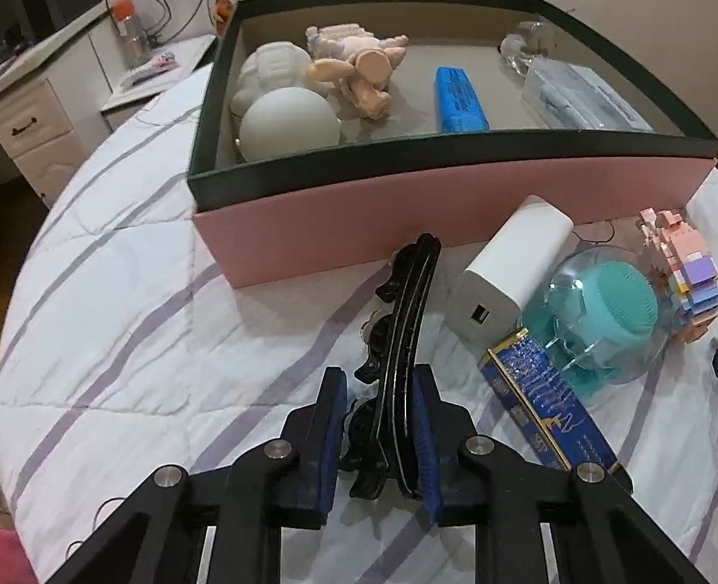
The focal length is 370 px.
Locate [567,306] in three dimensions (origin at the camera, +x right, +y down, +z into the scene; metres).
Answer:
(0.072, 0.005, 0.113)

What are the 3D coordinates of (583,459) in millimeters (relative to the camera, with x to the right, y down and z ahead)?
(74, 56, 96)

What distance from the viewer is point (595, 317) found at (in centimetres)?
10.9

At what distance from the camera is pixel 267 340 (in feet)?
0.438

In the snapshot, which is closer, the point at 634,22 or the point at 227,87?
the point at 227,87

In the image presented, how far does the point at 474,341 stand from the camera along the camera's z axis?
131 mm

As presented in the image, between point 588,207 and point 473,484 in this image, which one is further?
point 588,207

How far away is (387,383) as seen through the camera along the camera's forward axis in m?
0.107

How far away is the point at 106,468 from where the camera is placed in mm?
105

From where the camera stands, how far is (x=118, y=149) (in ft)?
0.662

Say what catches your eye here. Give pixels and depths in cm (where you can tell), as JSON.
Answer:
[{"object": "clear packet", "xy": [579, 100]}, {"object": "box", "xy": [442, 201], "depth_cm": 12.8}, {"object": "white charger", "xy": [508, 273], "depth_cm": 10.8}, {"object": "black hair clip", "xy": [406, 320], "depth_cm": 11.8}, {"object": "bed", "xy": [144, 320], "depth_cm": 13.7}, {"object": "blue case", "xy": [460, 100], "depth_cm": 18.2}]

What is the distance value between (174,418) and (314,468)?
7.2 centimetres

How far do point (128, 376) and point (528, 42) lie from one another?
1.062 feet

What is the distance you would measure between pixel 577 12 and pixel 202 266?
5.142ft

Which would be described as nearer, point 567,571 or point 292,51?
point 567,571

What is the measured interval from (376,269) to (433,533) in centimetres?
10.2

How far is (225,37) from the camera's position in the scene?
168mm

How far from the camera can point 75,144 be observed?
2.337ft
